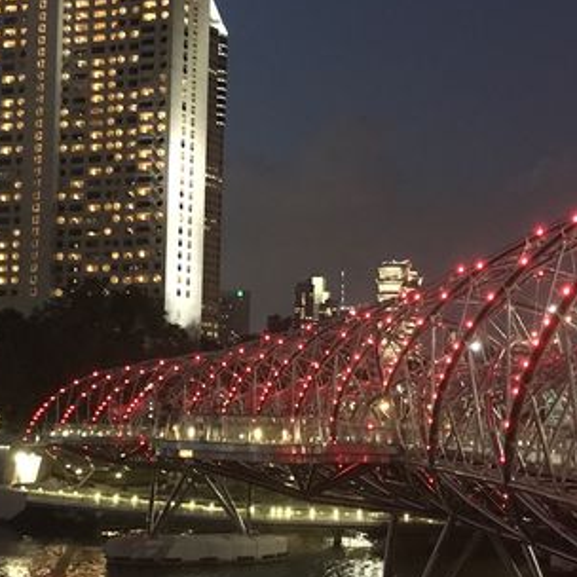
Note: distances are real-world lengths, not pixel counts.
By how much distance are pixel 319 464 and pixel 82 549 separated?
38.3 meters

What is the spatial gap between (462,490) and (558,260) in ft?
26.6

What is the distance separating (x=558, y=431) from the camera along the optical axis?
25960mm

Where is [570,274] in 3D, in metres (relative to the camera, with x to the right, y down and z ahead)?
(7.57, -0.37, 34.89)

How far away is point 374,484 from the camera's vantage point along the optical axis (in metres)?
42.9

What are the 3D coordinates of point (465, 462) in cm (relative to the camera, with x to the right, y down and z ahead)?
(437, 429, 3172)

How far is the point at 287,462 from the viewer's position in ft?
141

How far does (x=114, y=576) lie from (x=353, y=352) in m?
21.3

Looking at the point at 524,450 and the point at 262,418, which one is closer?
the point at 524,450

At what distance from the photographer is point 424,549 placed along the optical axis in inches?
2991

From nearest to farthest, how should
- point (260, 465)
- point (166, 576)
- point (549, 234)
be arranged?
1. point (549, 234)
2. point (260, 465)
3. point (166, 576)

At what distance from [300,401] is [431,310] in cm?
2848

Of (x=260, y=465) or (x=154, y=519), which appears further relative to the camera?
(x=154, y=519)

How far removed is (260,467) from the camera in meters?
52.1

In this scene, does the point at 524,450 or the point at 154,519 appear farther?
the point at 154,519

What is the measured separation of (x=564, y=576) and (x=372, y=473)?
85.4 ft

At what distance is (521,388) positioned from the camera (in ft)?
77.2

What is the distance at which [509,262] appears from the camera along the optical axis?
32513mm

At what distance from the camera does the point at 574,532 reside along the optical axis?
77.4 ft

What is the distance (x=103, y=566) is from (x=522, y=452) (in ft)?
137

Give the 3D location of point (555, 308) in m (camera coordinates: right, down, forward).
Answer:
(4.77, 0.37, 23.18)

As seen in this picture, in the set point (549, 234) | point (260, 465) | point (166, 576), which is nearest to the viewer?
point (549, 234)

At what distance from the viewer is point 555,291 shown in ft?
86.5
